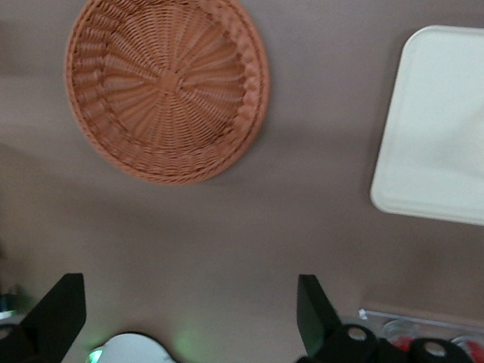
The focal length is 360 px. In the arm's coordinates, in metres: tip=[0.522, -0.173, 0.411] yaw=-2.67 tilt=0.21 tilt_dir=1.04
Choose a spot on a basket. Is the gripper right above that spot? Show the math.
Basket: pixel (167, 67)
Going straight down, the gripper lands at: (255, 131)
Gap right in the image ≈ -0.133 m
Gap up in the image ≈ 0.086 m
Image right, in the arm's axes = (cos(yaw), sin(yaw)) = (cos(-2.67), sin(-2.67)) = (-0.891, -0.454)
Image up, in the arm's axes = (-sin(yaw), cos(yaw)) = (0.454, -0.891)
Move = gap right × image right + gap up × image up = -0.133 × (-0.891, -0.454) + 0.086 × (0.454, -0.891) = (0.158, -0.016) m
Target = tip + move = (0.522, -0.173) + (0.158, -0.016) = (0.680, -0.189) m
Distance to move = √(0.158² + (-0.016)²) = 0.159 m
Lined up (within 0.02 m)? 0.159 ≥ 0.02, so no
